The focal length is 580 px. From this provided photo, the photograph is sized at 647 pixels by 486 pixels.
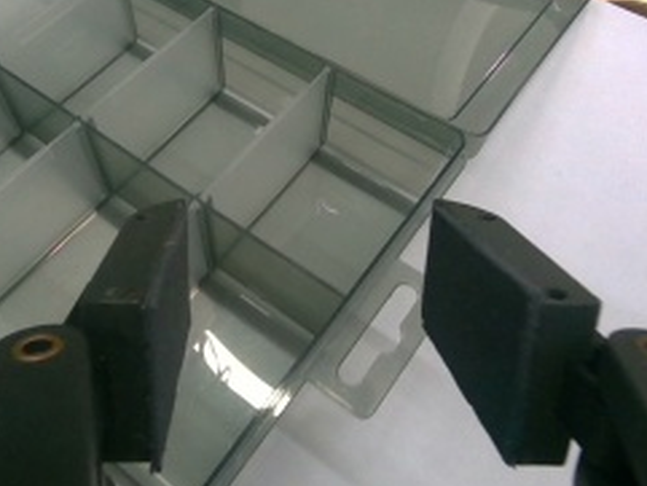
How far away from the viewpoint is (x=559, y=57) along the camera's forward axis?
0.828ft

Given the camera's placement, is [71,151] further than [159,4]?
No

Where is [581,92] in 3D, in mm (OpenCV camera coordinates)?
(102, -60, 244)

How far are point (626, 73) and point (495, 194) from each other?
8.6 cm

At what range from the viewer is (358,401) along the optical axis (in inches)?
5.65

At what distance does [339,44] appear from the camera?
24.8 centimetres

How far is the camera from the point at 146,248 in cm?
8.6

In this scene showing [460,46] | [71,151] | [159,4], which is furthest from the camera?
[460,46]

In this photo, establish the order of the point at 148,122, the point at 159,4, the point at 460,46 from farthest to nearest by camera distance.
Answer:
the point at 460,46
the point at 159,4
the point at 148,122

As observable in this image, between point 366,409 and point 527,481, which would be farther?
point 527,481

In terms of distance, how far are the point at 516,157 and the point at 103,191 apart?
5.99 inches

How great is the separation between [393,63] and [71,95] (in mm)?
133

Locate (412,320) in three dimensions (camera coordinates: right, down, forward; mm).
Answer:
(22, 20, 156)

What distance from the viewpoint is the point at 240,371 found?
17.8 centimetres

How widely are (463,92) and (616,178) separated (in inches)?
2.52

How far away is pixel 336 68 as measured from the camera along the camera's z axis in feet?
0.615

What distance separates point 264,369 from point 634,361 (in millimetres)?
122

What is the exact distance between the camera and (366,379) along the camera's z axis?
14.5 cm

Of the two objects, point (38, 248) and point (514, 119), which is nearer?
point (38, 248)

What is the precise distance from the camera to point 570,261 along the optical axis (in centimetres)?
20.7

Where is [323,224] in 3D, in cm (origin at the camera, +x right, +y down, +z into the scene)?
(-0.1, -0.7, 20.4)

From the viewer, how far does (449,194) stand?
0.216 m

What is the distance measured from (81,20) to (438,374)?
177 millimetres
